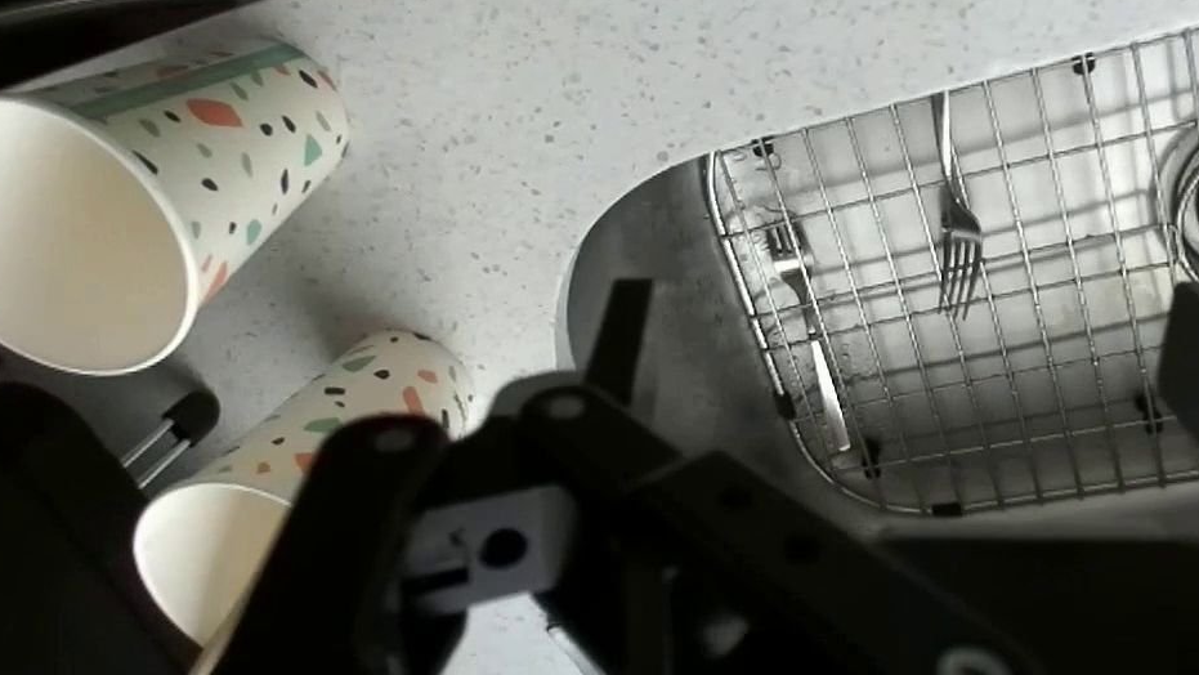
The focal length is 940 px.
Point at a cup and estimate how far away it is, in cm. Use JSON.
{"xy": [97, 190], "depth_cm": 30.8}
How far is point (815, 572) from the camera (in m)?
0.082
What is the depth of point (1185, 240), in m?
0.581
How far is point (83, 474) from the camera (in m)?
0.357
